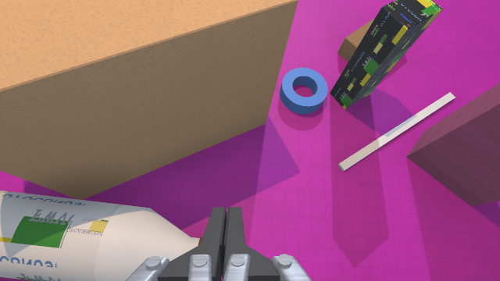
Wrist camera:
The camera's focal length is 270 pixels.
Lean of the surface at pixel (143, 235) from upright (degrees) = 58°
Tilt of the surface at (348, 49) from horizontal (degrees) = 90°
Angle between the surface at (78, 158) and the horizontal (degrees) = 90°
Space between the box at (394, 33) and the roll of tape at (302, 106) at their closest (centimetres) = 1.0 cm
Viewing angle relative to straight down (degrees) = 24°
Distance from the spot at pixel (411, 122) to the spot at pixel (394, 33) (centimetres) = 15.2 cm
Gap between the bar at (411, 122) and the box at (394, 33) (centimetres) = 5.3 cm
